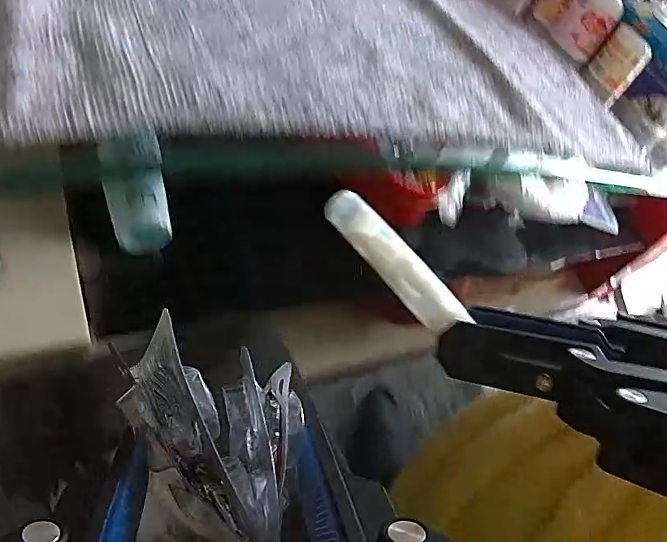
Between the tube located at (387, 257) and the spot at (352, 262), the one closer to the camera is the tube located at (387, 257).
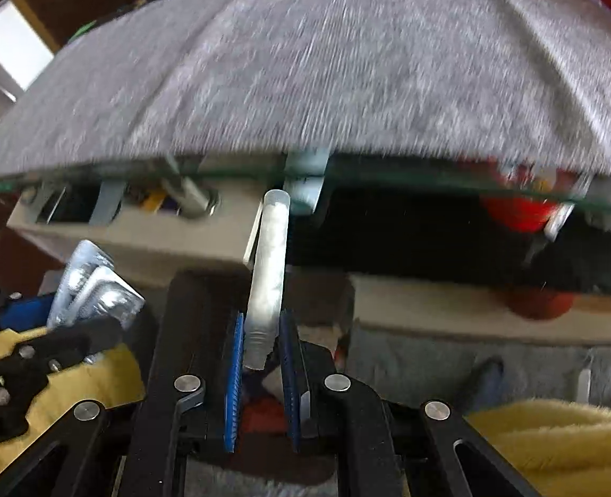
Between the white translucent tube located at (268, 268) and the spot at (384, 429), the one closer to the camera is the spot at (384, 429).
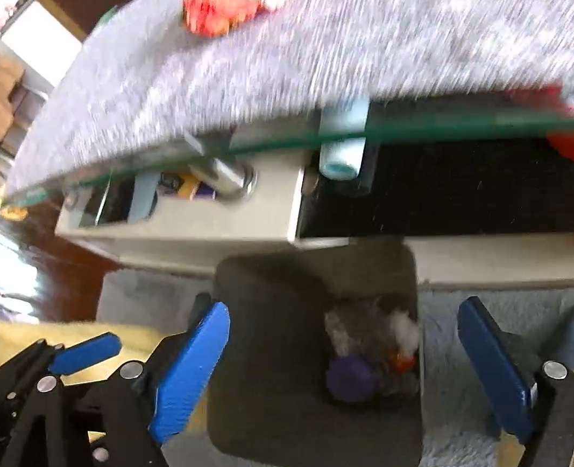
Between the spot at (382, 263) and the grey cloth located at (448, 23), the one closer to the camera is the grey cloth located at (448, 23).
